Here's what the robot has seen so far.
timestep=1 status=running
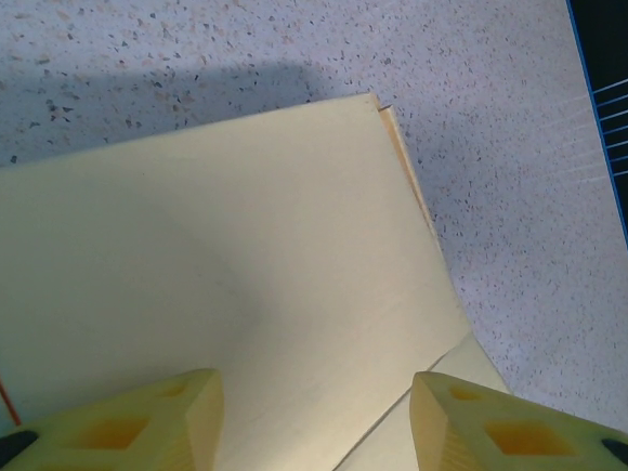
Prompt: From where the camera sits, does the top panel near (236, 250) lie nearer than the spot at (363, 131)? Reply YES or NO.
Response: YES

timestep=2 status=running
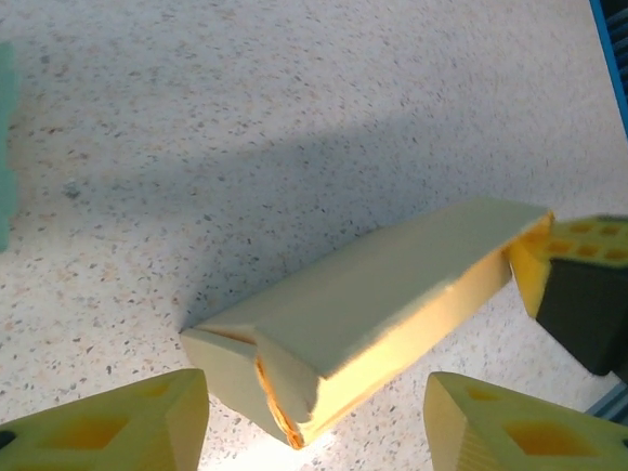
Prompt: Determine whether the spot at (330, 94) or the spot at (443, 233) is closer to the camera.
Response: The spot at (443, 233)

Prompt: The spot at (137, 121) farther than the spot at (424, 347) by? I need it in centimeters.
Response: 5.3 centimeters

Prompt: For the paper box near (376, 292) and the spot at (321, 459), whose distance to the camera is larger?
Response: The spot at (321, 459)

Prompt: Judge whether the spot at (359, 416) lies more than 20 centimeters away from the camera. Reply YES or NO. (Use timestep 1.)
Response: NO

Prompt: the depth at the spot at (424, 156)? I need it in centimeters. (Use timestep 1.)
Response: 25.5 centimeters

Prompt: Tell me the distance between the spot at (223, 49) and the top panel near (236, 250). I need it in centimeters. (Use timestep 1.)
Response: 10.2 centimeters

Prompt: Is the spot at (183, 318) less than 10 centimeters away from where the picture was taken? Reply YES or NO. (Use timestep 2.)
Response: NO

